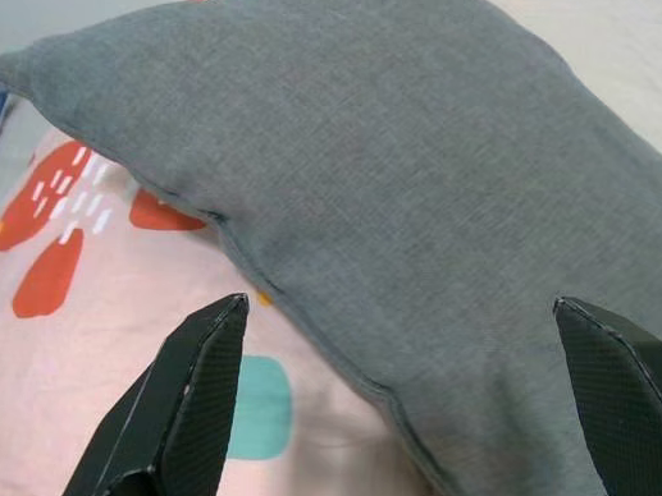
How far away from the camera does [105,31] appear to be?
0.811ft

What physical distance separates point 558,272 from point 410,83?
0.106 metres

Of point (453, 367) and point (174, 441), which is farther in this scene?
point (453, 367)

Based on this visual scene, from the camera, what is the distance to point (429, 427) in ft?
0.665

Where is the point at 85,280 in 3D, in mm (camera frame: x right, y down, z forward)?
(-137, 18, 300)

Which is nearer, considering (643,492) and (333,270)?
(643,492)

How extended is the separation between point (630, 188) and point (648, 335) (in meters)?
0.170

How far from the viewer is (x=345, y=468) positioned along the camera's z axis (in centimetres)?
23.3

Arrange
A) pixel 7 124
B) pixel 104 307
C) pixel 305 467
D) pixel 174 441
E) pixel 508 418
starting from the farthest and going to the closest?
pixel 7 124, pixel 104 307, pixel 305 467, pixel 508 418, pixel 174 441

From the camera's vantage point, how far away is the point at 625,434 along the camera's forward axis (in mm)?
82

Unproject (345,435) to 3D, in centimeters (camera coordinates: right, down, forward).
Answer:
(0.7, 8.7, 24.1)

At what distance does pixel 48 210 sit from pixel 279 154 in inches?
8.39

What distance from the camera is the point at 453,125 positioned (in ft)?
0.743

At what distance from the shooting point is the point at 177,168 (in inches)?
8.79

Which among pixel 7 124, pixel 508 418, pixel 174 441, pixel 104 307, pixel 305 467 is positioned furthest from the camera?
pixel 7 124

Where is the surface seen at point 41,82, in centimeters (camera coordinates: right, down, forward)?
(-12.9, -7.4, 24.0)

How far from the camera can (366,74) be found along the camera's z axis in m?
0.236

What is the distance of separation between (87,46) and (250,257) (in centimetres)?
12.4

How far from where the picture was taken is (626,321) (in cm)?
9.3

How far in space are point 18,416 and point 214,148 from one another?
0.174 meters

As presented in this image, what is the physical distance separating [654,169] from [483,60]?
10.0 centimetres

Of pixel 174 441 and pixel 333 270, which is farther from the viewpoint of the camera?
pixel 333 270

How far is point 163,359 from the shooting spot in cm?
8.5
